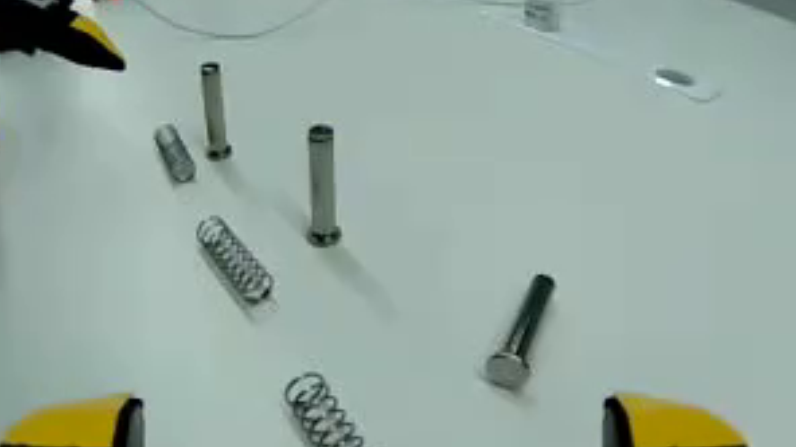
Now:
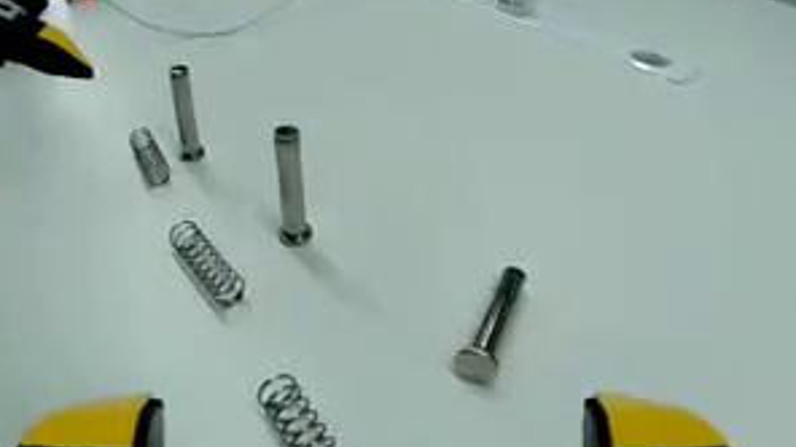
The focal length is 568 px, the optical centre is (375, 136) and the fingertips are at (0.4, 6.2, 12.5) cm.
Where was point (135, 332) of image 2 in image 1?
[156, 327]
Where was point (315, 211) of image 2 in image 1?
[343, 213]
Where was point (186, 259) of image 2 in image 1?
[213, 256]
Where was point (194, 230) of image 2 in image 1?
[222, 226]
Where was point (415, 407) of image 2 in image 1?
[444, 411]
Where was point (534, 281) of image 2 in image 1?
[561, 288]
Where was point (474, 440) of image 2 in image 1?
[502, 445]
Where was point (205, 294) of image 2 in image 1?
[232, 291]
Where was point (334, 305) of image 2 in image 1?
[360, 306]
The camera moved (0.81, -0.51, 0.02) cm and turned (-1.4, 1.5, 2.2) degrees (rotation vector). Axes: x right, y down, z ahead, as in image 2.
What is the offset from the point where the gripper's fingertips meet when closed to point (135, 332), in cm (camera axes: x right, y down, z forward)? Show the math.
Same point in image 1: (156, 327)
Lens distortion: too large to triangulate
Depth by eye ≈ 21.4 cm
Right of the camera ≈ -10.1 cm
Down from the camera ≈ 8.3 cm
From the fingertips = (right, down, depth) − fingertips = (-10.1, 8.3, 21.4) − (0.4, 6.2, 12.5) = (-10.5, 2.1, 8.9) cm
If I closed now, would that point be between the fingertips? no
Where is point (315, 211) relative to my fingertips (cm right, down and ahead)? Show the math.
Same point in image 1: (343, 213)
Lens distortion: small
Corrected for the turn = (343, 213) rotated by (1.4, -1.5, -2.2) degrees = (331, 200)
Parallax in x = 331 − 315 = 16 px
Pixels from centre = 331 − 375 = -44 px
Depth = (focal length × move right − pixels from centre × move ahead) / parallax = (568 × 0.81 − (-44) × 0.02) / 16 = (460.08 − (-0.88)) / 16 = 460.96 / 16 = 28.8 cm
Right of the camera = (x − centre x) × depth / focal length = (315 − 375) × 28.8 / 568 = -3.0 cm
Down from the camera = (y − centre y) × depth / focal length = (211 − 136) × 28.8 / 568 = 3.8 cm
From the fingertips = (right, down, depth) − fingertips = (-3.0, 3.8, 28.8) − (0.4, 6.2, 12.5) = (-3.4, -2.4, 16.3) cm
If I closed now, would that point be between the fingertips? no
